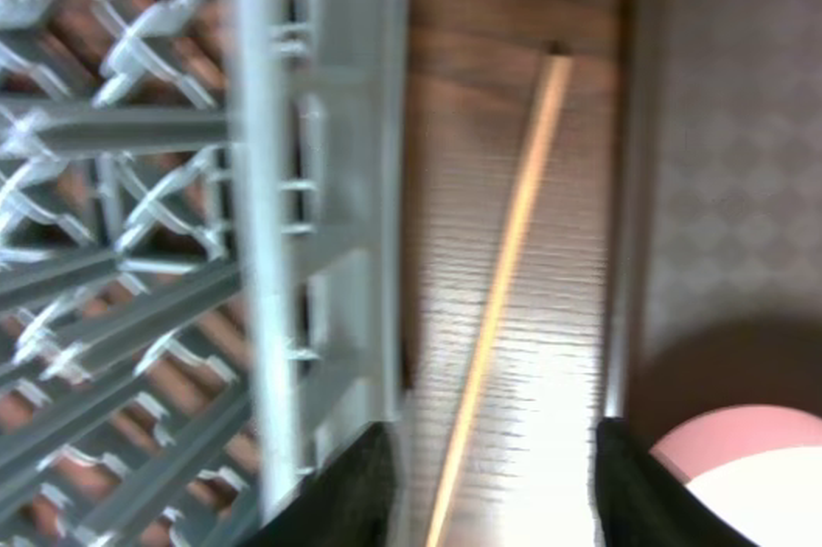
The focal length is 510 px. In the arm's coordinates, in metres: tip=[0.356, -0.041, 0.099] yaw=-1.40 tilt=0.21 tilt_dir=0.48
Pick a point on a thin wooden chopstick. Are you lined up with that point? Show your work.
Thin wooden chopstick: at (553, 78)
Spot straight below the gripper: (499, 286)
Gap right in the image ≈ 0.017 m
Gap up in the image ≈ 0.077 m
Image right, in the arm's axes = (cos(yaw), sin(yaw)) = (cos(-1.40), sin(-1.40)) = (0.170, -0.985)
Image up, in the arm's axes = (-sin(yaw), cos(yaw)) = (0.985, 0.170)
Move = gap right · image right + gap up · image up = 0.017 · (0.170, -0.985) + 0.077 · (0.985, 0.170) = (0.079, -0.004) m
New position = tip + move = (0.356, -0.041) + (0.079, -0.004) = (0.435, -0.045) m
Length of the move = √(0.079² + (-0.004)²) = 0.079 m
Lined up (within 0.02 m)? 0.079 ≥ 0.02, so no
